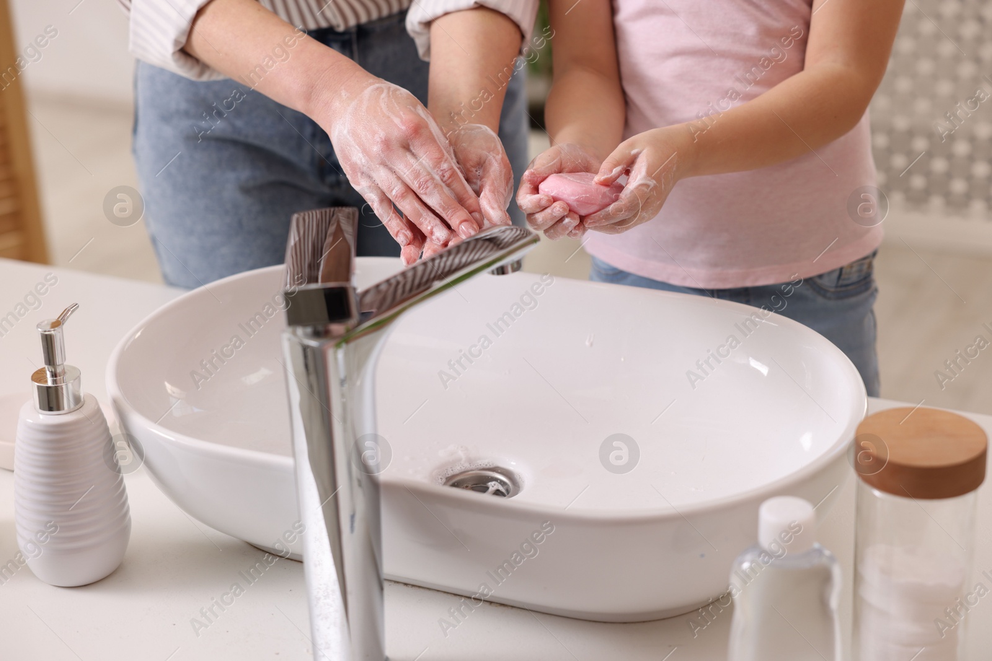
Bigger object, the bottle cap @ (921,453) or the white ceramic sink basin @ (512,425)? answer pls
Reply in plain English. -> The white ceramic sink basin is the larger one.
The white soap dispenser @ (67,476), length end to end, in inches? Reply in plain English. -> Roughly 7.3 inches.
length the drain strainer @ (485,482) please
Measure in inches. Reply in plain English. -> It measures roughly 2.3 inches.
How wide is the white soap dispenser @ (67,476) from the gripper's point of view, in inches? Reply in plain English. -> I'd put it at 2.9 inches.
